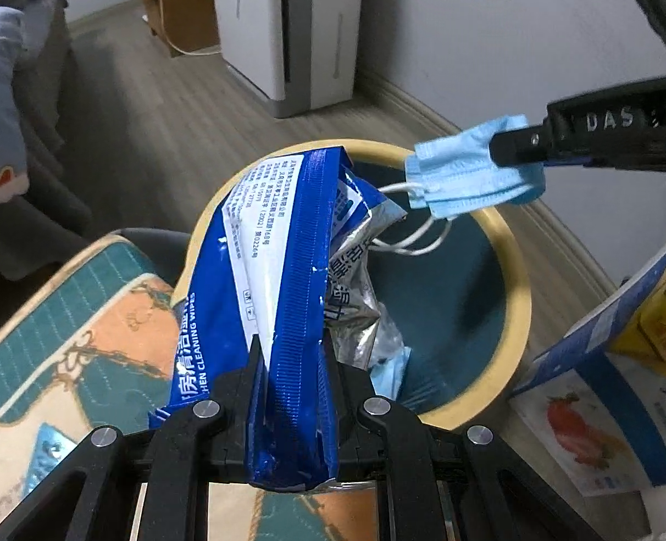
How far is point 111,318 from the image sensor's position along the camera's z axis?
0.216 metres

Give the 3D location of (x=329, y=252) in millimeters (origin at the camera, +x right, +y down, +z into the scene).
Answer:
(-1, -7, 128)

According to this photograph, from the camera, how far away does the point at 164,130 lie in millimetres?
707

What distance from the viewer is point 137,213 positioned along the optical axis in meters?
0.563

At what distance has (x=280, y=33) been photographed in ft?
1.858

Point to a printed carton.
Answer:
(623, 418)

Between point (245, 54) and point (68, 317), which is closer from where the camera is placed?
point (68, 317)

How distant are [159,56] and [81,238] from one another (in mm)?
987

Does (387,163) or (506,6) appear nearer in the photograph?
(387,163)

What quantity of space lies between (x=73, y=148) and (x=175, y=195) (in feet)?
1.394

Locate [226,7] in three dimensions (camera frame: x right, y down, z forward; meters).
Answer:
(-0.253, -0.679, 0.646)

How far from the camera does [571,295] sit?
550mm

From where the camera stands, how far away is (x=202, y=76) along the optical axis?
0.873m

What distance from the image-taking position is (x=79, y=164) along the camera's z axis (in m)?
0.629

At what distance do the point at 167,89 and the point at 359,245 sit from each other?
100.6cm

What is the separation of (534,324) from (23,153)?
29.98 inches

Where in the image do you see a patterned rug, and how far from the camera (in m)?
(72, 346), 0.200 m

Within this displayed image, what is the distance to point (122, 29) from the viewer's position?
1.264 m

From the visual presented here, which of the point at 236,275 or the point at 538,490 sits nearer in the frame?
the point at 538,490

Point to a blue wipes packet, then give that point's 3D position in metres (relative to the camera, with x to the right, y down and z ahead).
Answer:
(288, 247), at (-0.016, -0.008, 0.118)
